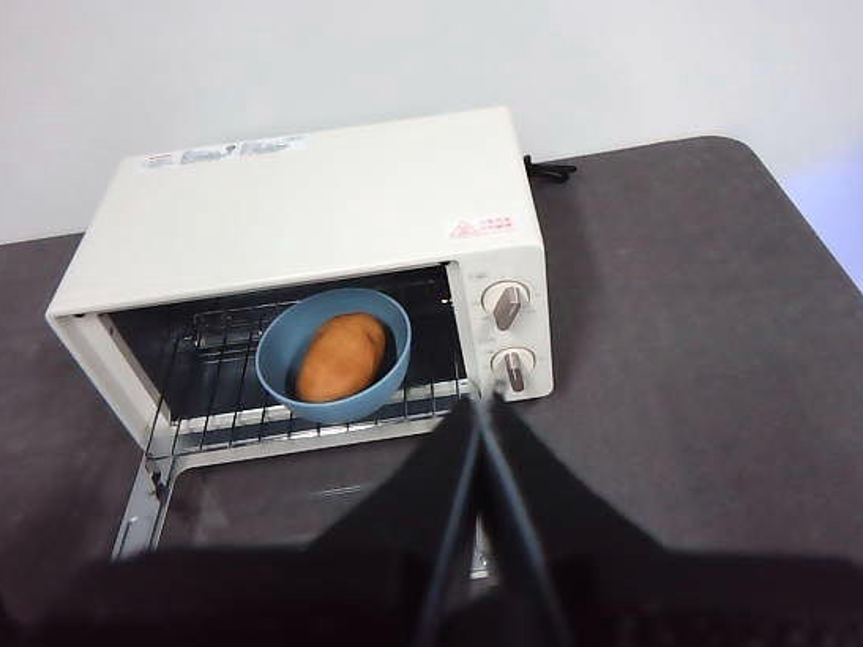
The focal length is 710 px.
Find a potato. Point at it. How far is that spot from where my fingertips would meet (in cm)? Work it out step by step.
Where the fingertips would meet: pixel (485, 411), depth: about 13.4 cm
Potato: pixel (343, 355), depth: about 54.7 cm
Ahead = object depth - fingertip depth = 54.7 - 13.4 = 41.3 cm
Right of the fingertips: about -11.0 cm
Down from the fingertips: about 3.7 cm
Distance = sqrt(ahead^2 + right^2 + down^2) = sqrt(41.3^2 + (-11.0)^2 + 3.7^2) = 42.9 cm
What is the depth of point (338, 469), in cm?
62.1
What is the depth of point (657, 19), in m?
0.843
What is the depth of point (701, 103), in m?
0.929
